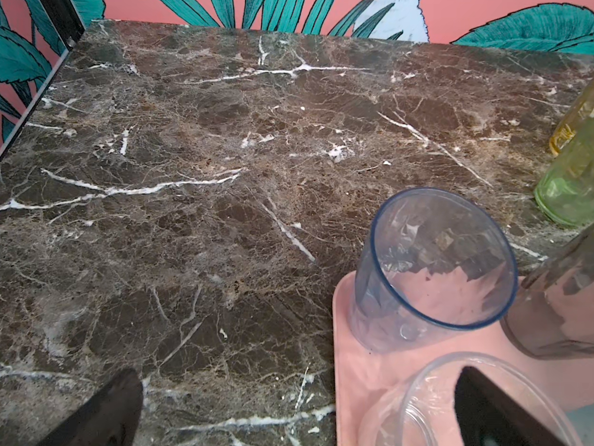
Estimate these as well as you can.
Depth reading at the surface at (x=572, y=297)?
23.0 cm
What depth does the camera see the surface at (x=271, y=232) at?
34.7 cm
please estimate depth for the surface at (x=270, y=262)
33.1 cm
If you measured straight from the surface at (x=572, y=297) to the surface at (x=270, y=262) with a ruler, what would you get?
24.3 cm
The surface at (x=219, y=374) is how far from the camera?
28.2 cm
